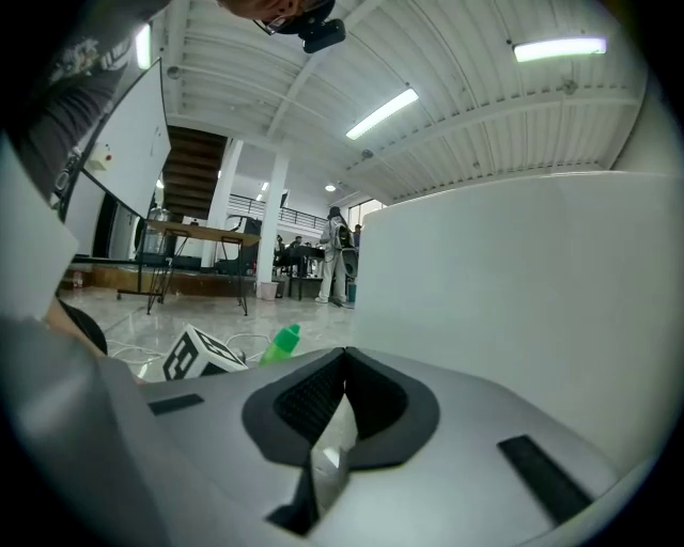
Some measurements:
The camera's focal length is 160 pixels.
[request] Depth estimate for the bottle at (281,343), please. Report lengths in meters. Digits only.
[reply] 0.22
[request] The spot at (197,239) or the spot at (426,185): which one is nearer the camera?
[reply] spot at (197,239)
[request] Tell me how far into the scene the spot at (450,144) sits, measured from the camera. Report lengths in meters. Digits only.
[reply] 2.16
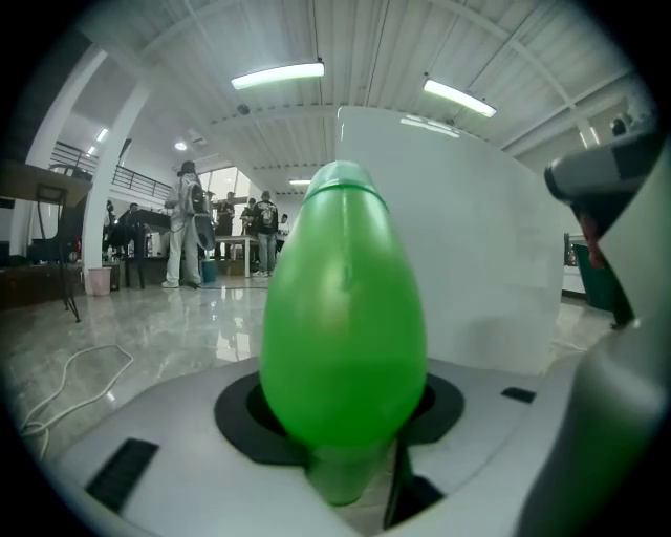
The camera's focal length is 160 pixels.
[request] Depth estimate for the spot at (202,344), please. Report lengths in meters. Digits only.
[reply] 0.48
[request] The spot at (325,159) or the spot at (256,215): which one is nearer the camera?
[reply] spot at (256,215)
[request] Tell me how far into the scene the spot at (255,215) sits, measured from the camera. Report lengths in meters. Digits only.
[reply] 2.77
